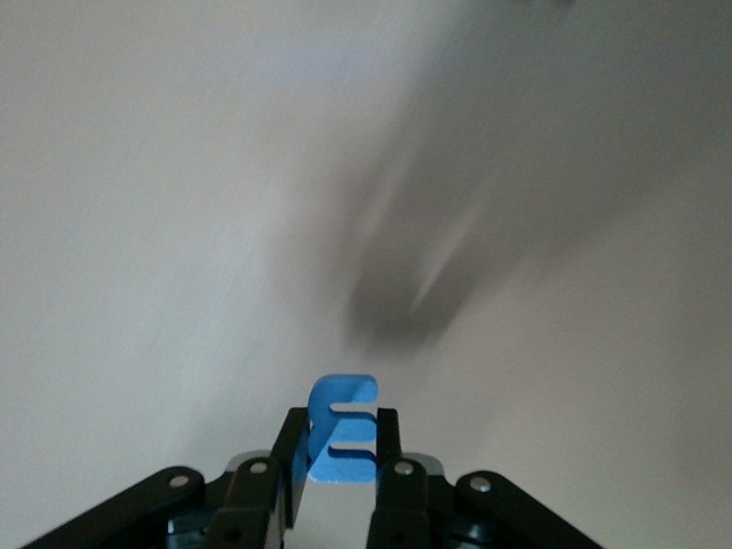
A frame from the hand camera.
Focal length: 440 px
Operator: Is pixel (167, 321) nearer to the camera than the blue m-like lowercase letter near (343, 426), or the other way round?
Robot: the blue m-like lowercase letter near (343, 426)
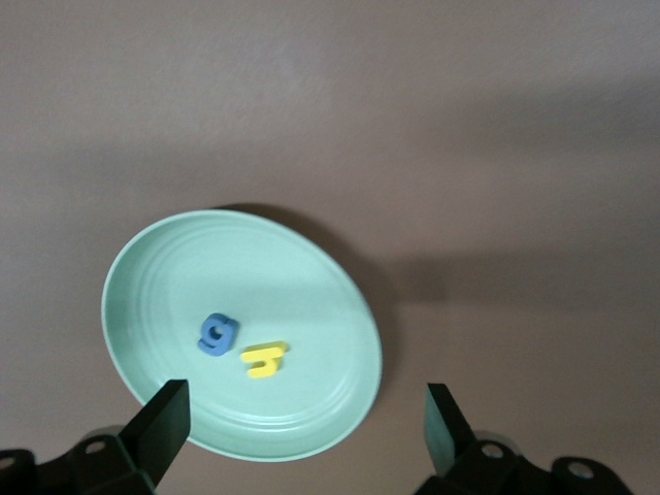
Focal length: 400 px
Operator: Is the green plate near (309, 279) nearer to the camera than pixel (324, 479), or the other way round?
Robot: the green plate near (309, 279)
